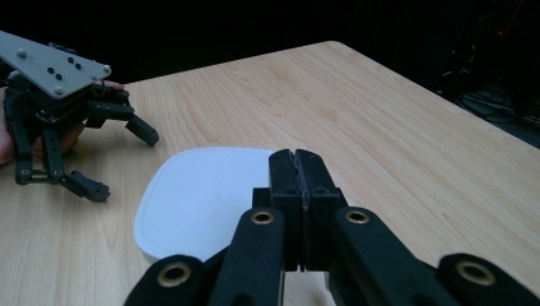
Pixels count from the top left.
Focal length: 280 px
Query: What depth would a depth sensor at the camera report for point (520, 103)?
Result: approximately 152.6 cm
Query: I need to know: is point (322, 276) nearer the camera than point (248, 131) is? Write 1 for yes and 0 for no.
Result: 1
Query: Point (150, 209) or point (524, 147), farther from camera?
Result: point (524, 147)
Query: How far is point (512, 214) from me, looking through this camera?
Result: approximately 26.5 cm
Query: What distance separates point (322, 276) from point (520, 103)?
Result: approximately 191.0 cm
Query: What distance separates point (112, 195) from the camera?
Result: approximately 29.0 cm
